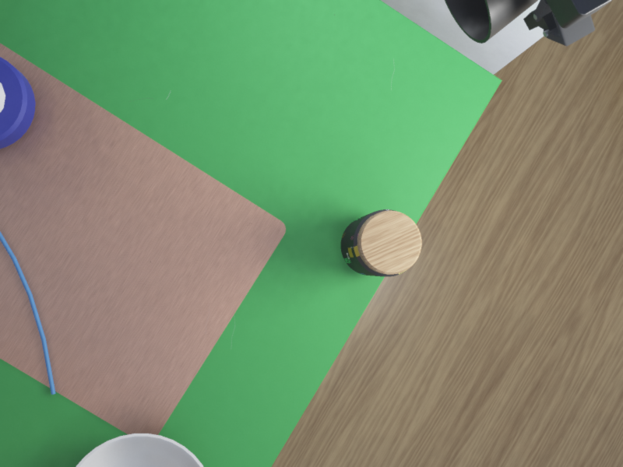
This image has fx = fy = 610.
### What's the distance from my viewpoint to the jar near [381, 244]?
about 656 millimeters

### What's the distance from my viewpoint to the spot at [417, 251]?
about 660 millimeters

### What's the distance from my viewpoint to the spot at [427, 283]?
about 1747 millimeters

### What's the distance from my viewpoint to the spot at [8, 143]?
about 722 millimeters

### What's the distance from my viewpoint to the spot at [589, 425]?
about 1777 millimeters

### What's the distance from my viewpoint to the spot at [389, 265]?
about 656 millimeters

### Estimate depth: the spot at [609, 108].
about 1835 millimeters

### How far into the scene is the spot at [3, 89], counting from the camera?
about 700 millimeters

